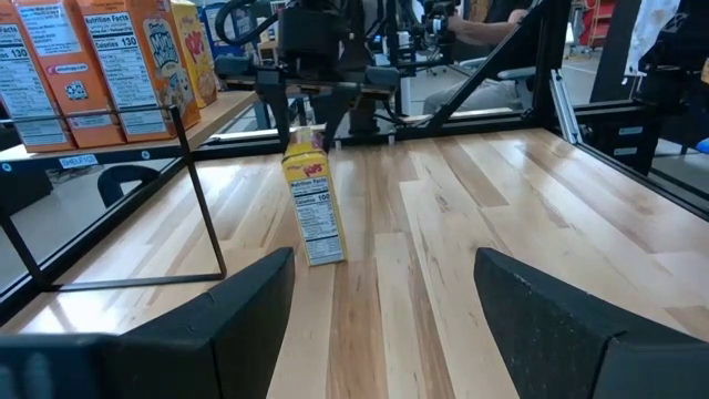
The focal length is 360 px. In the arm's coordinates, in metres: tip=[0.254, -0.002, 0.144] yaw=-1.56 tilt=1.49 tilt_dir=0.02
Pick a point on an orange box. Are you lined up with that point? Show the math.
Orange box: pixel (52, 21)
Spot straight below the gripper: below the image
Gap right in the image ≈ -0.239 m
Gap up in the image ≈ 0.220 m
Image right, in the arm's axes = (cos(yaw), sin(yaw)) = (cos(-1.56), sin(-1.56)) = (0.011, -1.000)
Image up, in the arm's axes = (-sin(yaw), cos(yaw)) = (1.000, 0.011)
Move = gap right × image right + gap up × image up = -0.239 × (0.011, -1.000) + 0.220 × (1.000, 0.011) = (0.217, 0.241) m
New position = tip + move = (0.254, -0.002) + (0.217, 0.241) = (0.471, 0.239) m
Length of the move = √(0.217² + 0.241²) = 0.324 m
Lined up (within 0.02 m)? 0.324 ≥ 0.02, so no
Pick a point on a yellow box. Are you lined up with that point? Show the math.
Yellow box: pixel (306, 170)
Spot straight below the gripper: below the image
Gap right in the image ≈ -0.064 m
Gap up in the image ≈ 0.225 m
Image right, in the arm's axes = (cos(yaw), sin(yaw)) = (cos(-1.56), sin(-1.56)) = (0.011, -1.000)
Image up, in the arm's axes = (-sin(yaw), cos(yaw)) = (1.000, 0.011)
Move = gap right × image right + gap up × image up = -0.064 × (0.011, -1.000) + 0.225 × (1.000, 0.011) = (0.224, 0.066) m
New position = tip + move = (0.254, -0.002) + (0.224, 0.066) = (0.478, 0.064) m
Length of the move = √(0.224² + 0.066²) = 0.234 m
Lined up (within 0.02 m)? 0.234 ≥ 0.02, so no
